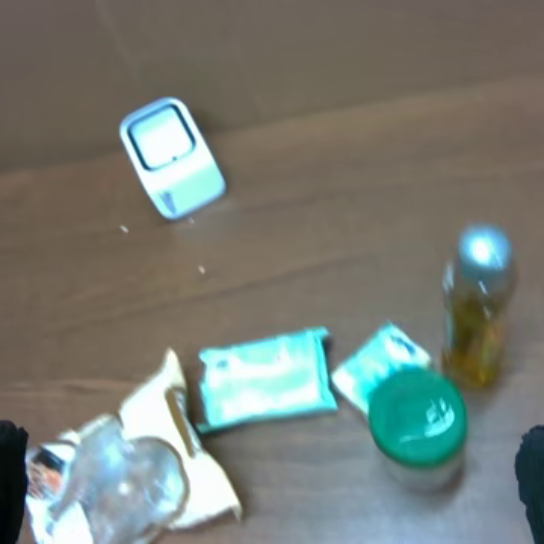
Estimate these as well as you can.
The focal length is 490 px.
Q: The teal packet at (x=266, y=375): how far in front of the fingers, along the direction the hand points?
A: Roughly 11.4 in
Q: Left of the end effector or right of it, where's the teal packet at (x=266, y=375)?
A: Left
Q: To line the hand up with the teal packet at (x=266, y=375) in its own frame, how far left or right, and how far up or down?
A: Left 0.7 in and down 7.8 in
